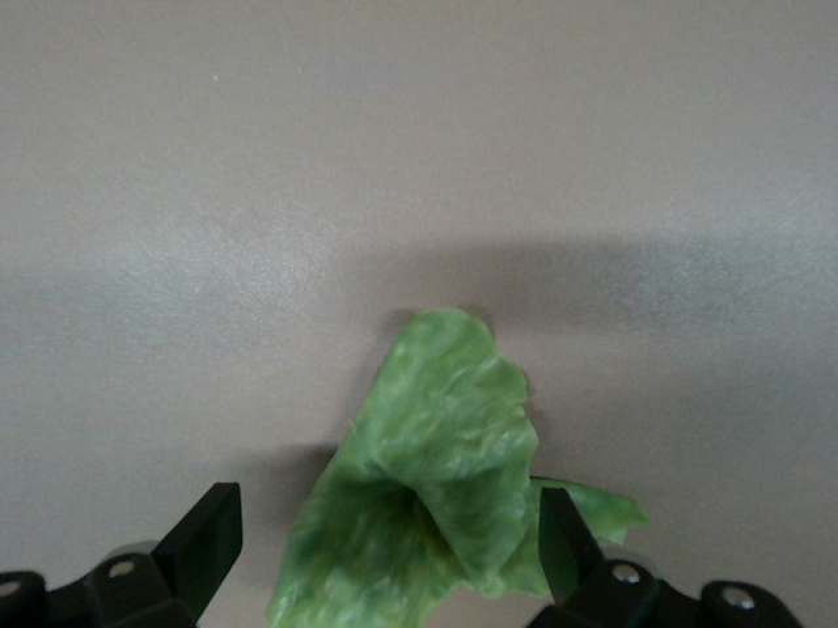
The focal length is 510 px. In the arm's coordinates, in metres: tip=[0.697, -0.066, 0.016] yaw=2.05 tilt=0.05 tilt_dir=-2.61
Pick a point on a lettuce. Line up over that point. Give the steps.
Lettuce: at (447, 419)
Spot straight below the gripper: (392, 505)
Gap right in the picture ≈ 0.018 m
Gap up in the picture ≈ 0.029 m
Picture right, in the arm's axes = (cos(yaw), sin(yaw)) = (cos(2.05), sin(2.05)) = (-0.461, 0.887)
Picture up, in the arm's axes = (-sin(yaw), cos(yaw)) = (-0.887, -0.461)
Move = gap right · picture right + gap up · picture up = 0.018 · (-0.461, 0.887) + 0.029 · (-0.887, -0.461) = (-0.034, 0.003) m
Goal = tip + move = (0.697, -0.066) + (-0.034, 0.003) = (0.663, -0.063) m
Distance to move = √((-0.034)² + 0.003²) = 0.034 m
Lined up already (within 0.02 m)? 0.034 ≥ 0.02, so no
